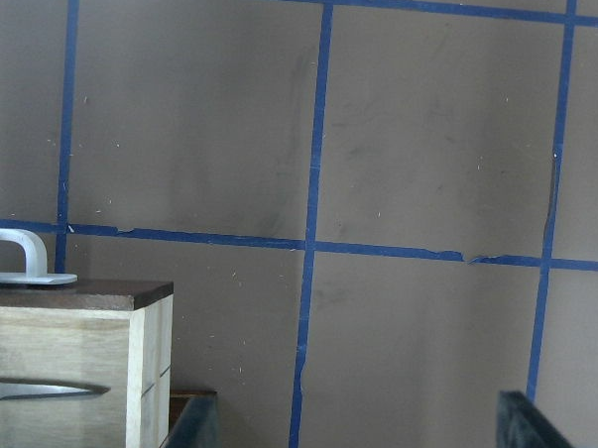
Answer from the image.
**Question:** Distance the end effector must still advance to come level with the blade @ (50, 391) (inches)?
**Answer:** 6.7 in

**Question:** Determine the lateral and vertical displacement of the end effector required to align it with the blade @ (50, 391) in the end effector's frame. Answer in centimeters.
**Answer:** Left by 21.2 cm, down by 7.5 cm

